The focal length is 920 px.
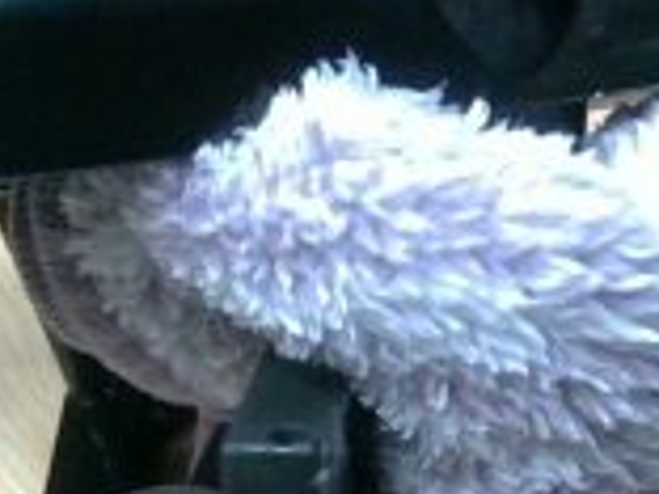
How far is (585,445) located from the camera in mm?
77

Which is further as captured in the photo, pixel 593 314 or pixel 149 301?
pixel 149 301

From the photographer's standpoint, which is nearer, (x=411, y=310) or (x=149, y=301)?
(x=411, y=310)

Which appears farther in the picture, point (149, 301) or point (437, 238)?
point (149, 301)

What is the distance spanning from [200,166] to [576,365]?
0.04 metres

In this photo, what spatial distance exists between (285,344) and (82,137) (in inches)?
0.99

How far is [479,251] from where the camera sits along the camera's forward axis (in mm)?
77

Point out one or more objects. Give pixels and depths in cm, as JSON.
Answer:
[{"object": "fluffy cloth", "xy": [517, 314], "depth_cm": 7.6}]

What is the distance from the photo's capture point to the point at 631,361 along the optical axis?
76 mm

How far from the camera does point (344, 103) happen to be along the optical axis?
83 millimetres

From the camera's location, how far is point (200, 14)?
8.3 cm

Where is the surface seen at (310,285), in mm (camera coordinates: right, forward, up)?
(-1, 82, -3)

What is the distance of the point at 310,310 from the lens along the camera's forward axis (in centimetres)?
8.2

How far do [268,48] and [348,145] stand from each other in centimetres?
1.2

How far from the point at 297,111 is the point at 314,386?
0.97 inches

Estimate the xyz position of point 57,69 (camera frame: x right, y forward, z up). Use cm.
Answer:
(-2.2, 8.1, 1.5)

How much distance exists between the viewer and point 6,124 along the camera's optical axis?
0.08 metres

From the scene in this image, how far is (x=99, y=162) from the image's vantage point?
3.30 inches
